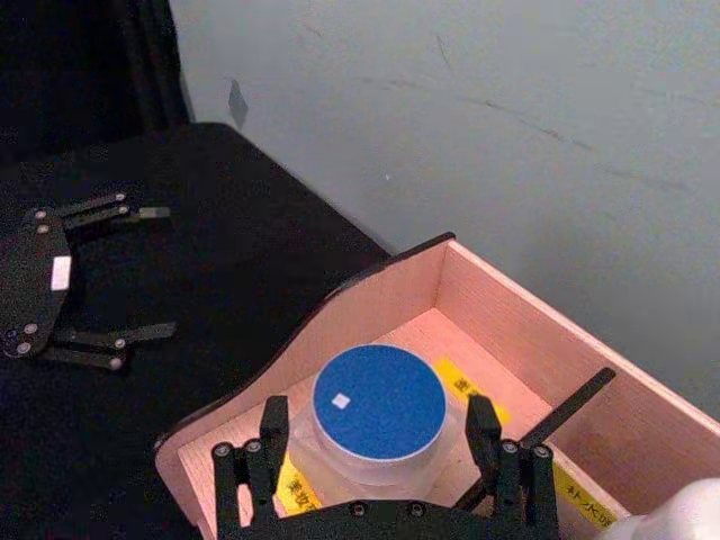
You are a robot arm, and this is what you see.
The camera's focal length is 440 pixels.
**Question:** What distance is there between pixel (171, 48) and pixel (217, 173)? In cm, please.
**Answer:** 33.3

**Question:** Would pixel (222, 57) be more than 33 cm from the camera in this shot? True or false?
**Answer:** True

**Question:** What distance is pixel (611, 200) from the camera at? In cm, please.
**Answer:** 26.4

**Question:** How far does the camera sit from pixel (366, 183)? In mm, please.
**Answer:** 468

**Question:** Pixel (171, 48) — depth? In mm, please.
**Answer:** 756

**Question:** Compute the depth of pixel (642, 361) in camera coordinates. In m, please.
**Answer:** 0.288

